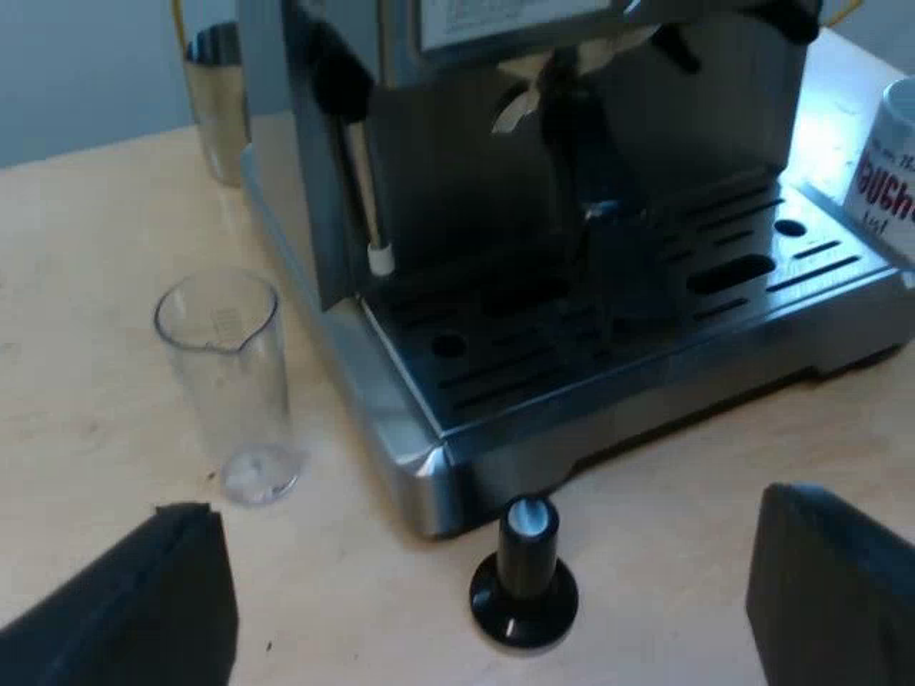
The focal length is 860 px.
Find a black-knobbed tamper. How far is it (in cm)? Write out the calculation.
Location: (525, 575)
Opposite edges: (476, 573), (569, 573)
Span in pixels = 569 − 476 = 93 px
True span ≈ 4.3 cm
Distance from the camera = focal length × true span ÷ span in pixels = 860 × 4.3 ÷ 93 = 39.8 cm
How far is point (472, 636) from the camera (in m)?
0.389
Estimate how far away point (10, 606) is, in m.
0.402
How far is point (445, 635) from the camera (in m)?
0.390
